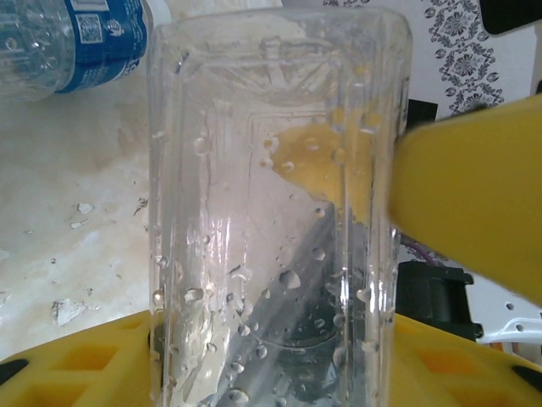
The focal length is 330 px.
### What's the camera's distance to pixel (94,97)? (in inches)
8 in.

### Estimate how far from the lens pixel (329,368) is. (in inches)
3 in.

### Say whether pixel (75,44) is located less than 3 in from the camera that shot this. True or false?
False.

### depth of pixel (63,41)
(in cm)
15 cm.

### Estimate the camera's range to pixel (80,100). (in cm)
20 cm.

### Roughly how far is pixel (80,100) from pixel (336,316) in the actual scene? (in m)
0.20 m.

